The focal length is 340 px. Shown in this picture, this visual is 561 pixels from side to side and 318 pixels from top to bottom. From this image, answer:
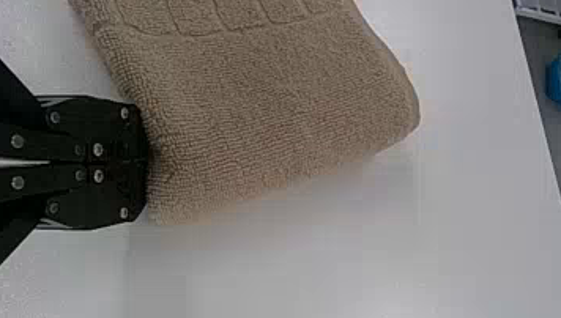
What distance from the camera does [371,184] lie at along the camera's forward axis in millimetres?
245

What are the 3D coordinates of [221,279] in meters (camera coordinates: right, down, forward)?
(-0.034, 0.070, 0.198)

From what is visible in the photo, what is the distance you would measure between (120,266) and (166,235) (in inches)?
1.13

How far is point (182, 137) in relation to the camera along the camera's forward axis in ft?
0.608

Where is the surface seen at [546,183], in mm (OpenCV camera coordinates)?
(230, 21, 299)

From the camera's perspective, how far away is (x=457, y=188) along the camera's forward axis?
0.268 meters

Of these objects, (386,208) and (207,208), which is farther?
(386,208)

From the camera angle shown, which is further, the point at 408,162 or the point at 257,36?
the point at 408,162

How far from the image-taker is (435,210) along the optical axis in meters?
0.257

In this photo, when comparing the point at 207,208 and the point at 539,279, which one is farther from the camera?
the point at 539,279

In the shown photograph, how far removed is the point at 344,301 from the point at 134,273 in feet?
0.418

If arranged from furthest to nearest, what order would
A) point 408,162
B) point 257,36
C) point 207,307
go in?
point 408,162 → point 257,36 → point 207,307

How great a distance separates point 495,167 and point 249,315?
0.231 metres

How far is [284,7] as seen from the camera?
0.245 m

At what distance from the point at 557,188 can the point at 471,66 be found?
12.9cm

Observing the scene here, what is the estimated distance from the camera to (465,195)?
26.8 centimetres

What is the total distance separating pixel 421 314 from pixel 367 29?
209 mm

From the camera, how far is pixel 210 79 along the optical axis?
0.684 feet

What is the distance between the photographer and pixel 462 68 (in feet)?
1.001

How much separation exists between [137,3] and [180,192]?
12.0 centimetres

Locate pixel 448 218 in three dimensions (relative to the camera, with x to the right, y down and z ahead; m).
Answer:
(0.126, 0.044, 0.258)

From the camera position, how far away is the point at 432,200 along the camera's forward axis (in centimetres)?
25.8

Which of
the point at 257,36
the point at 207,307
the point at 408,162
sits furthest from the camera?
the point at 408,162
